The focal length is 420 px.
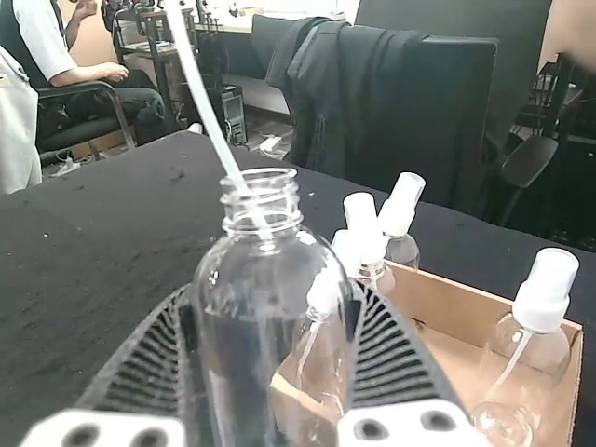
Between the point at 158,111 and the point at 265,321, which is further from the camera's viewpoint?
the point at 158,111

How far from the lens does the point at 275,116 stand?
2.64 meters

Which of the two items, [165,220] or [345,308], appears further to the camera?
[165,220]

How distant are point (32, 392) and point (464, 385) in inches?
13.96

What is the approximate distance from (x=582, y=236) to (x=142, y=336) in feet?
5.69

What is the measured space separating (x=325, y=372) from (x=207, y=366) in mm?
32

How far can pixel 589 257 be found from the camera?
430 millimetres

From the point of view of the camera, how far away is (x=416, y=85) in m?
0.71

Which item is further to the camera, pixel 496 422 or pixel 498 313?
pixel 498 313

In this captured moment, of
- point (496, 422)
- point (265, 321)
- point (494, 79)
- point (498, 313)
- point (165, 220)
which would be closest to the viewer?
point (265, 321)

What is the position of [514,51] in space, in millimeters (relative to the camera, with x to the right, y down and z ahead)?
(361, -273, 689)

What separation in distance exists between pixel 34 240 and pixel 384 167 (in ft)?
1.93

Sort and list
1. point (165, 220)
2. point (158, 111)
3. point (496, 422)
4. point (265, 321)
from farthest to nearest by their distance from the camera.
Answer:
point (158, 111)
point (165, 220)
point (496, 422)
point (265, 321)

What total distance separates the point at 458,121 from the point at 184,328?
0.72 metres

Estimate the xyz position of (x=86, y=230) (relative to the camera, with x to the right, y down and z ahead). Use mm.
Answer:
(-277, 15, 570)

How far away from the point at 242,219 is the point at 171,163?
662mm

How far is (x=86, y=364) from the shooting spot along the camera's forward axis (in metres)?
0.38

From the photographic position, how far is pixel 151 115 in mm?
1783

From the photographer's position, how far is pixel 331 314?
11.3cm

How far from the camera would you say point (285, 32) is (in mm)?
749

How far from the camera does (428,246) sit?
0.49 m

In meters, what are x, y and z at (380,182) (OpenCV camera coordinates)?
(0.173, -0.074, 0.830)

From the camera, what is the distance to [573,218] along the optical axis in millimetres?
1471
